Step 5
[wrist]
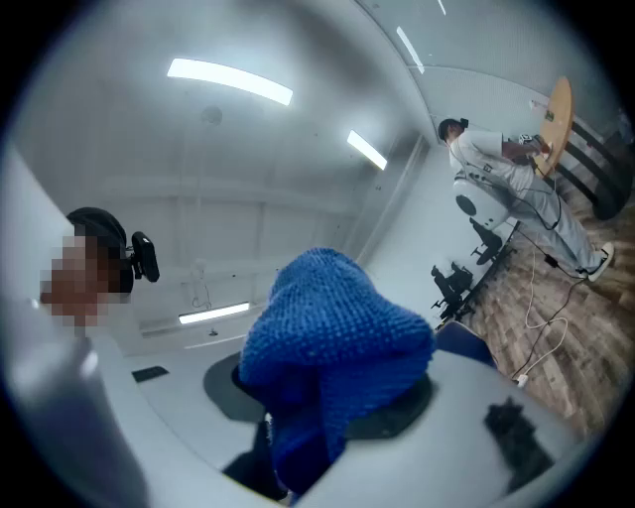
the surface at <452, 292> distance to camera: 217 centimetres
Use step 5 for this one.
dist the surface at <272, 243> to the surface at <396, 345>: 345 centimetres
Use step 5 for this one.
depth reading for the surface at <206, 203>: 204 centimetres
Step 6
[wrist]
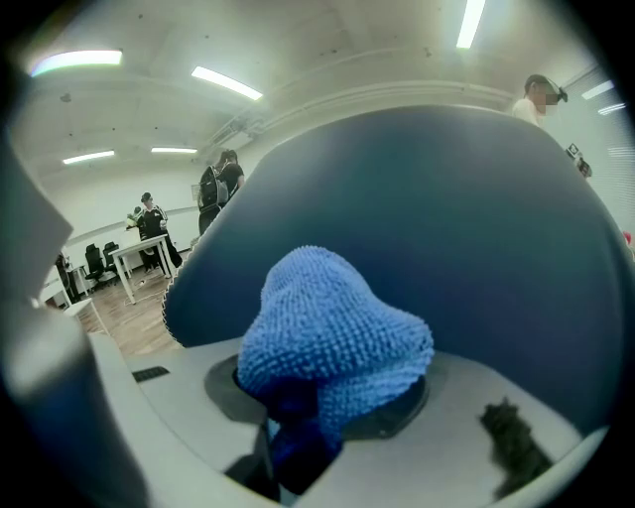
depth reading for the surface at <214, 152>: 381 centimetres
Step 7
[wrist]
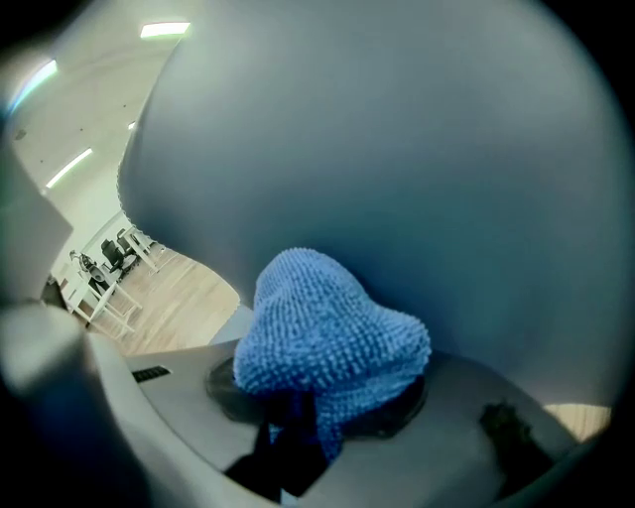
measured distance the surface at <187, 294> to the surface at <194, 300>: 19 centimetres
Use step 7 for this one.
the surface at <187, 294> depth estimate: 101 centimetres
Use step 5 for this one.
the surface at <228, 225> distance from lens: 249 centimetres
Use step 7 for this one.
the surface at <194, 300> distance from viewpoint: 94 centimetres
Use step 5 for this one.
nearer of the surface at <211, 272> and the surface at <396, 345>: The surface at <396, 345>
